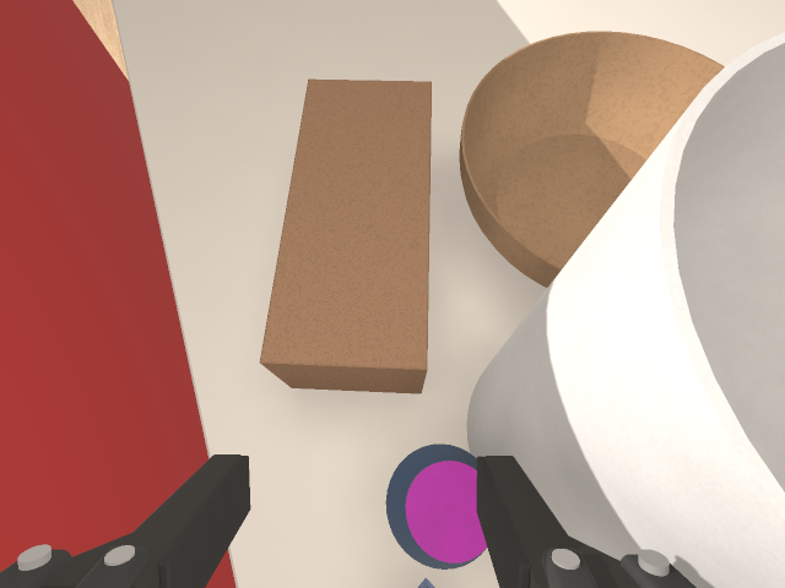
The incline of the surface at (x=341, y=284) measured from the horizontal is 0°.
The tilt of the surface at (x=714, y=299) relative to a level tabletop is 90°.
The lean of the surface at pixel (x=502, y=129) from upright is 43°.
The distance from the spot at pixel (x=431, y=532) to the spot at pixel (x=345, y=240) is 15 cm.
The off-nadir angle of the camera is 23°.
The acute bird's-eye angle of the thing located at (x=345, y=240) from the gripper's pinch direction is 88°.
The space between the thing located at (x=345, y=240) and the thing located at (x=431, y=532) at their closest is 3 cm.
